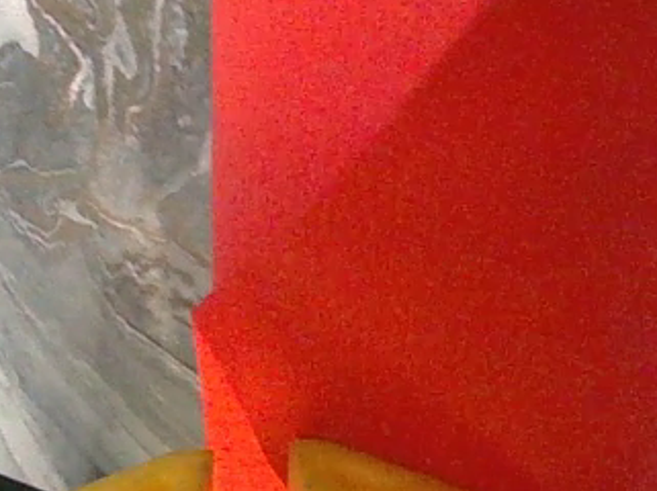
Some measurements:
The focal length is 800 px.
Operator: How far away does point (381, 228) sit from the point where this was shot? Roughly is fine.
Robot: 78 mm
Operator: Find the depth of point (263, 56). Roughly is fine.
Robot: 84 mm
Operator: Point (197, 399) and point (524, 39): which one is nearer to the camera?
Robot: Point (524, 39)
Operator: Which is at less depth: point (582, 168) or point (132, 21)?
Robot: Point (582, 168)
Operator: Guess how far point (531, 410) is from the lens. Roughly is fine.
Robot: 73 mm
